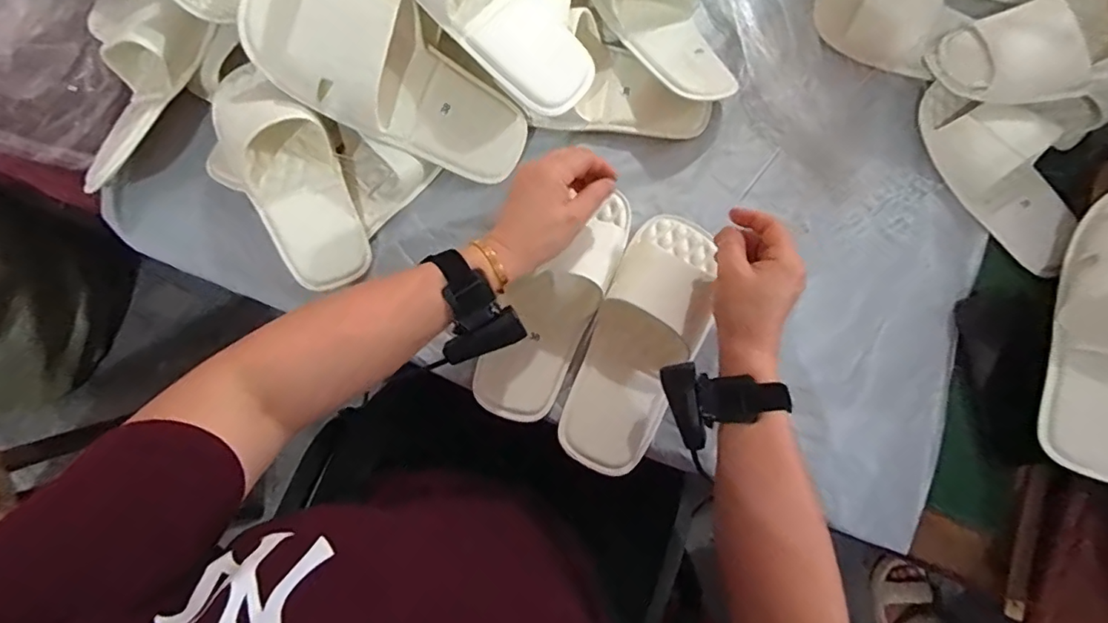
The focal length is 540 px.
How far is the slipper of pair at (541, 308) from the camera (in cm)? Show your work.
Edges: (616, 192), (512, 420)
Real size ~ 24.0 cm
Size in the image = sqrt((616 - 512)**2 + (420 - 192)**2) = 251 px
Depth = focal length * real size / size in the image = 540 * 24.0 / 251 = 51.6 cm
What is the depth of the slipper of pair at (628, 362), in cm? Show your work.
Edges: (695, 226), (588, 468)
Real size ~ 25.2 cm
Size in the image = sqrt((695 - 588)**2 + (468 - 226)**2) = 265 px
Depth = focal length * real size / size in the image = 540 * 25.2 / 265 = 51.4 cm
